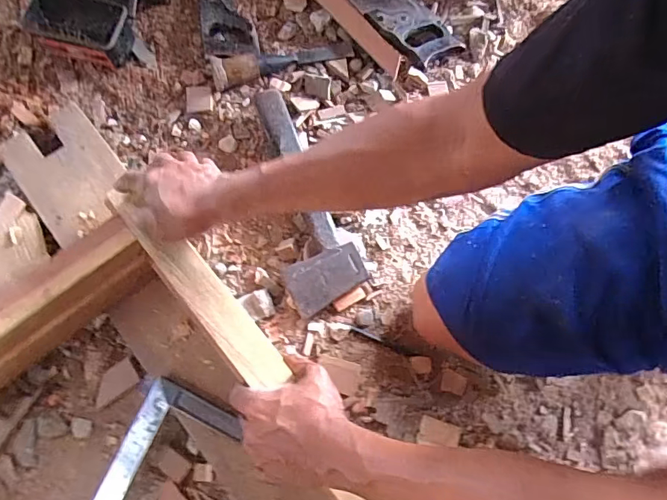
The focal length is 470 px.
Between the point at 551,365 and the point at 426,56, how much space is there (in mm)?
509

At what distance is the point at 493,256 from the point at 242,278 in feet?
1.119

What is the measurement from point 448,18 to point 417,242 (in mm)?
401

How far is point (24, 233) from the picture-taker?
62.8 cm

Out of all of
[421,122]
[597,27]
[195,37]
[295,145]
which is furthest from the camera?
[195,37]

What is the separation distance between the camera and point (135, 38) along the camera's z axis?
75.6cm

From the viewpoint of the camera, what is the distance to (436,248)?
71.5 cm

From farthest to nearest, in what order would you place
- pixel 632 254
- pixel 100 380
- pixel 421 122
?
pixel 100 380 > pixel 632 254 > pixel 421 122

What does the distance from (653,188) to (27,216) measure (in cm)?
74.6

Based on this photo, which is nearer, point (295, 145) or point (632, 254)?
point (632, 254)

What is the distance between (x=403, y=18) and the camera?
786 millimetres

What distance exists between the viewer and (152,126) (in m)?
0.735

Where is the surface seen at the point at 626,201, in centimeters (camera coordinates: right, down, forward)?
(29.9, -5.0, 48.7)

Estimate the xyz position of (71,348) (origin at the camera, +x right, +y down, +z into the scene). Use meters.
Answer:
(-0.346, 0.131, 0.621)

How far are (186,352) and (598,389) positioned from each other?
56.2cm

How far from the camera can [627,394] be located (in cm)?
66.1

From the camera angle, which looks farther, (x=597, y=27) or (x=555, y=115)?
(x=555, y=115)

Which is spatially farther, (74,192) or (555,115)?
(74,192)

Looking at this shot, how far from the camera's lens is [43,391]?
0.605 meters

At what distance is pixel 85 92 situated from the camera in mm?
733

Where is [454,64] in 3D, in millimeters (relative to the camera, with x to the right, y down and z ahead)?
(200, -308, 784)

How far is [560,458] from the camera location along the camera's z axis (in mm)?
634

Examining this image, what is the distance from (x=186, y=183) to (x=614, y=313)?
17.71 inches
